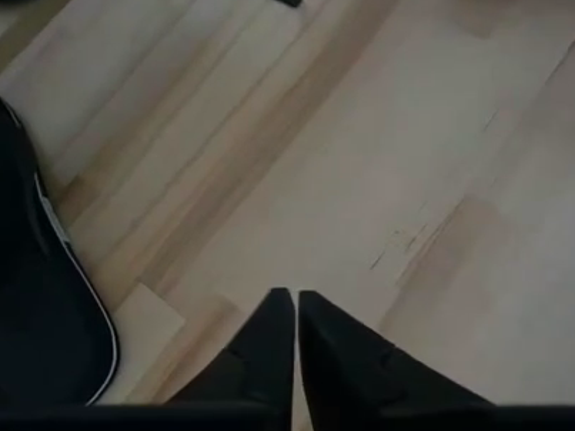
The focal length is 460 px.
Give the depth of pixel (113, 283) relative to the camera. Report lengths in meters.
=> 0.296 meters
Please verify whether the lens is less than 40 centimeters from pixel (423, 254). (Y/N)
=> Y
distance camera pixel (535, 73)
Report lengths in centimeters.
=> 31.8 centimeters
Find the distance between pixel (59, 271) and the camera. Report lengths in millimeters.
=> 282 millimeters
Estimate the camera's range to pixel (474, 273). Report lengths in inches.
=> 10.8 inches
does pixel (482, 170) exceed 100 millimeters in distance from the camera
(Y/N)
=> Y
